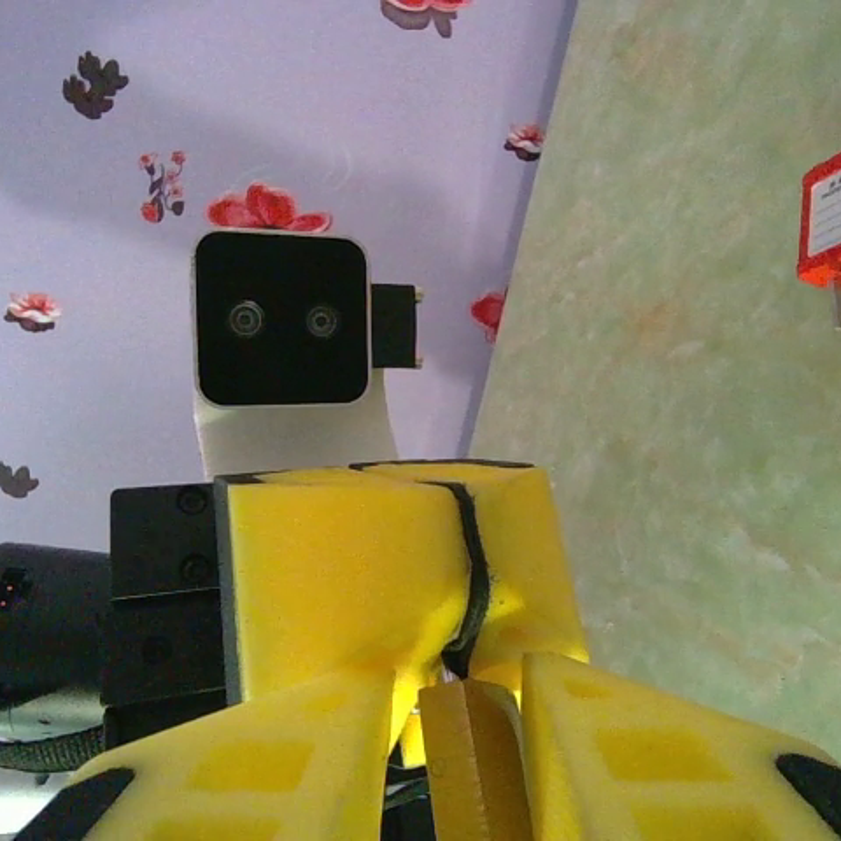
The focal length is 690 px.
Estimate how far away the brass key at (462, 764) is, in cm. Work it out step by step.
Physical size ≈ 1.1 cm
Opposite edges: (428, 769), (519, 758)
Size in the image = √((519 − 428)² + (769 − 758)²) = 92 px
Depth = focal length × physical size / size in the image = 690 × 1.1 / 92 = 8.3 cm
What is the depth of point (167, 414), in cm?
67.0
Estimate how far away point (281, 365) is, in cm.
16.6
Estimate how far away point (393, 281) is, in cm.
69.8
